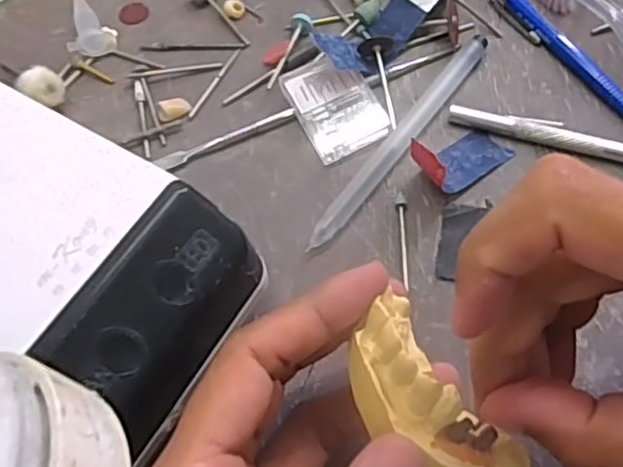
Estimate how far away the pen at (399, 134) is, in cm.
28.4
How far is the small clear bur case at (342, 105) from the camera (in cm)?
29.3
